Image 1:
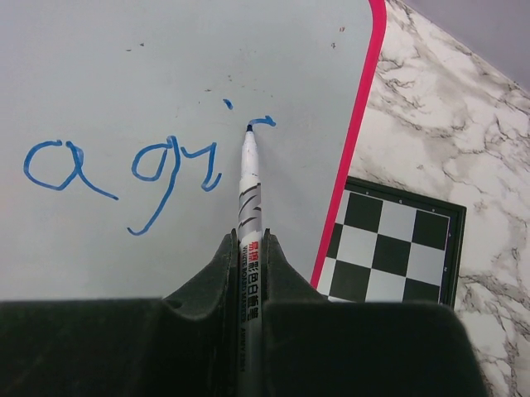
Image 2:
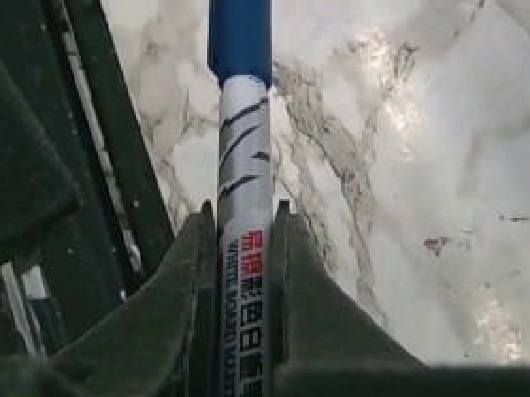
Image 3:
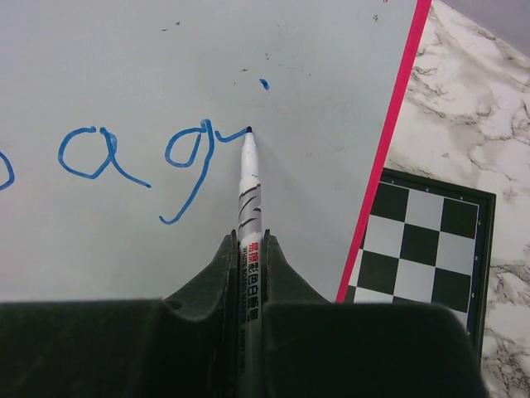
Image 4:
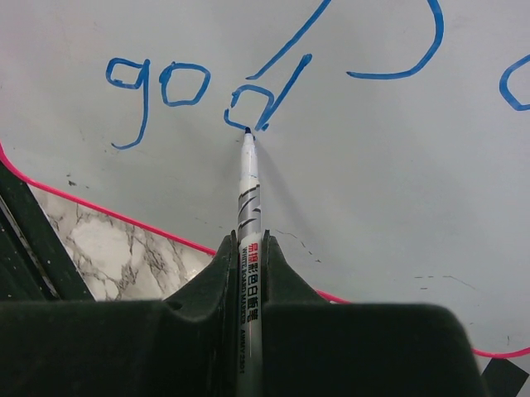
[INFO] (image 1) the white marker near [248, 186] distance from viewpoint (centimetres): 14.3
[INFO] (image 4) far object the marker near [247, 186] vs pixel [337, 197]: pixel [337, 197]
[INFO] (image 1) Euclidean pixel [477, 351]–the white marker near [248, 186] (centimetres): 33.1
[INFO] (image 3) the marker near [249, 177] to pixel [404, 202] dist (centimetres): 23.1
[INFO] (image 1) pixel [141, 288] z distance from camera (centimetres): 22.7
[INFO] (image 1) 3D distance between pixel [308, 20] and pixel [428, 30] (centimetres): 35.5
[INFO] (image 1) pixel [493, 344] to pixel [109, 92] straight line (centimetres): 40.7
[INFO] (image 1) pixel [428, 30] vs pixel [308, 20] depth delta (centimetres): 26.9
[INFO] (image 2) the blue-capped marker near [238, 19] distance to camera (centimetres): 14.4
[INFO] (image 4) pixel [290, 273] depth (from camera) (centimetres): 9.9
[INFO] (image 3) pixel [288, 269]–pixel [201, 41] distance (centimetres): 10.7
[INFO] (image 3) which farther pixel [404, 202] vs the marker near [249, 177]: pixel [404, 202]
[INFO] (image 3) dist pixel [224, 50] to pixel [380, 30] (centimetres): 6.9
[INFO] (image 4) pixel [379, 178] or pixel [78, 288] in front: pixel [379, 178]
